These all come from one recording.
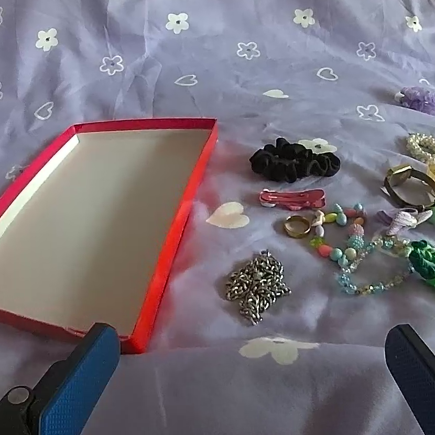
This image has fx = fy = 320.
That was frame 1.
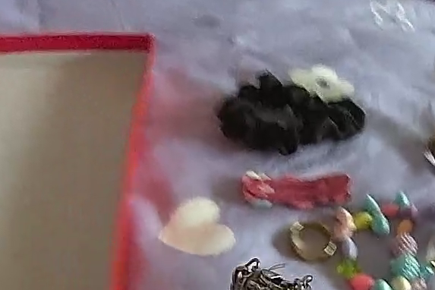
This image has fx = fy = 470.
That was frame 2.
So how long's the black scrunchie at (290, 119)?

8.5 cm

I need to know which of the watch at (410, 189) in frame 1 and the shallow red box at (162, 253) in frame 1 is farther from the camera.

the watch

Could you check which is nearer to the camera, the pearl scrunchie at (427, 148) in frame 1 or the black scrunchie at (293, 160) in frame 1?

the black scrunchie

